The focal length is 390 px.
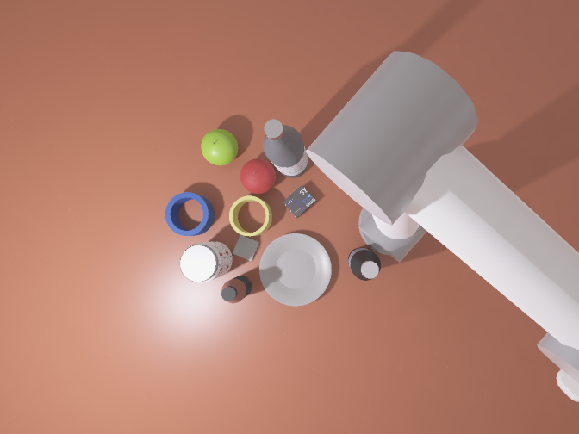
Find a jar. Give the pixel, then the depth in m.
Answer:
(205,261), 0.813 m

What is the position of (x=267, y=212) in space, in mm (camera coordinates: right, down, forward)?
(-49, -11, 873)

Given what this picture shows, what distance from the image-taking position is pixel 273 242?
89.6 cm

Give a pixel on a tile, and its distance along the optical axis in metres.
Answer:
(245, 247), 0.917 metres

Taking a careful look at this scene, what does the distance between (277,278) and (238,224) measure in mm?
158

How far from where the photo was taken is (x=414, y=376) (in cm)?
86.8

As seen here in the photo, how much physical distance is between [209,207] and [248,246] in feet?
0.42

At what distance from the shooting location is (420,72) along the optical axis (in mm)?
314

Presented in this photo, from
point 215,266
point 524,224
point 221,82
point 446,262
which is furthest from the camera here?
point 221,82

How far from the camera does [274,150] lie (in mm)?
696

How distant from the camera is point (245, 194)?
3.047 feet

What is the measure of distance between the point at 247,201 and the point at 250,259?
0.449 feet

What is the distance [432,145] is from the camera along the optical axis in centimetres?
31.8

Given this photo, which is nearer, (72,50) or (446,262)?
(446,262)

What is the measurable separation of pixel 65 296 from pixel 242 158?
54.3 centimetres

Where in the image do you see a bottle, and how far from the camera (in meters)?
(285, 149), 0.692 meters

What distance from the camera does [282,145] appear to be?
674mm

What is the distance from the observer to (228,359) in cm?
91.8

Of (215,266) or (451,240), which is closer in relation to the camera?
(451,240)

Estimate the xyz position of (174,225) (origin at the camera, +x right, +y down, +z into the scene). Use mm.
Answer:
(-261, 19, 896)
